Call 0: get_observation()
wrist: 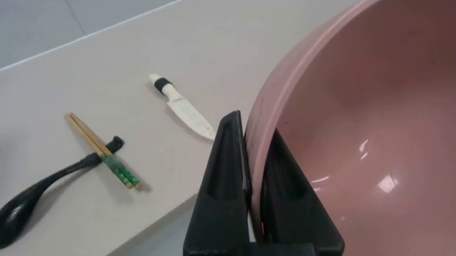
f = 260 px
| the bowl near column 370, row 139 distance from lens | 5.9 in |
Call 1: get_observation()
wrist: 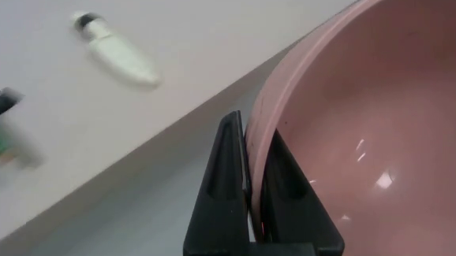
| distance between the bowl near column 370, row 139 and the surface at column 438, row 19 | 2.6 in |
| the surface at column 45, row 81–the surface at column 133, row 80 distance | 3.6 in |
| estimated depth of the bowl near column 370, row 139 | 5.8 in |
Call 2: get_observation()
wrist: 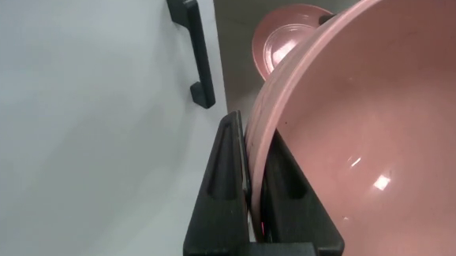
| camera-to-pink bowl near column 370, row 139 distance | 6.2 in |
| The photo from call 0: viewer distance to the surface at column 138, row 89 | 17.6 in |
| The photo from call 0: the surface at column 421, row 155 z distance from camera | 5.8 in |
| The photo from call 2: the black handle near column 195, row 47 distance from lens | 7.6 in |
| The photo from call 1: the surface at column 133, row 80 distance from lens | 9.0 in |
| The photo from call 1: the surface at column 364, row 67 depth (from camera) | 4.9 in |
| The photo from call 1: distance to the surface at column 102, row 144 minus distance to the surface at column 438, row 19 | 3.0 in |
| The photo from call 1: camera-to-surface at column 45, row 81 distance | 9.6 in |
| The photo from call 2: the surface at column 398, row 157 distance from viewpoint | 6.3 in |
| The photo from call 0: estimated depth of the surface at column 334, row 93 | 5.1 in |
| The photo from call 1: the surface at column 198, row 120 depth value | 8.2 in |
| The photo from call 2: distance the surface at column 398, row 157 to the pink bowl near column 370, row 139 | 0.9 in |
